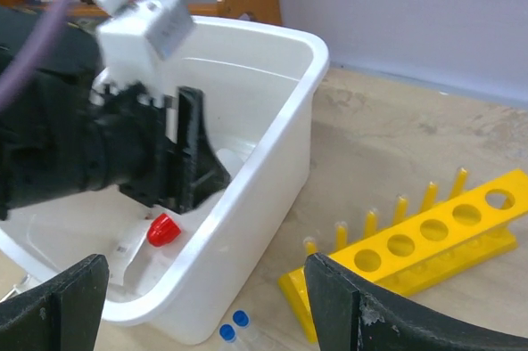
Question: my fingertips and the blue lid at x=240, y=316: how far apart?
Answer: 0.208 m.

